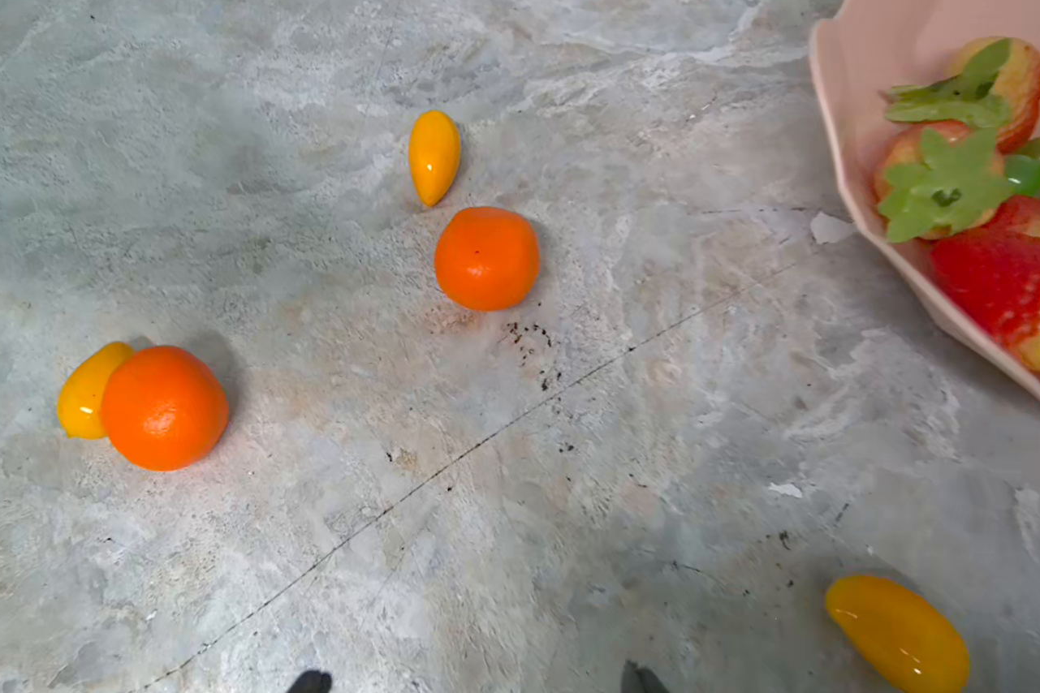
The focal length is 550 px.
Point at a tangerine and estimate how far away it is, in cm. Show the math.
Position in the image: (166, 402)
Endpoints: (129, 359), (198, 459)
Span in the image = sqrt((198 - 129)**2 + (459 - 359)**2) = 121 px
Real span ~ 4.2 cm
Depth = focal length * real span / span in the image = 550 * 4.2 / 121 = 19.1 cm
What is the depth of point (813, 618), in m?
0.188
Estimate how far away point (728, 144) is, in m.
0.257
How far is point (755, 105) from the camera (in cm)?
26.5
